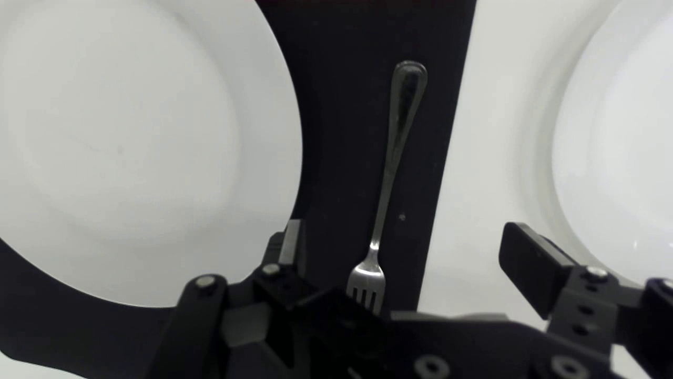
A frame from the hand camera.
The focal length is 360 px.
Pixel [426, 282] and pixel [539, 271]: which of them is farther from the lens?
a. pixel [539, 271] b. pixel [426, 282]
b

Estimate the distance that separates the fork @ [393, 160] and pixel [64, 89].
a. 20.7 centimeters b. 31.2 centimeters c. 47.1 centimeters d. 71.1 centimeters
a

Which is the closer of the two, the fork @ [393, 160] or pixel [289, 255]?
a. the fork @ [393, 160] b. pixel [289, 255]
b

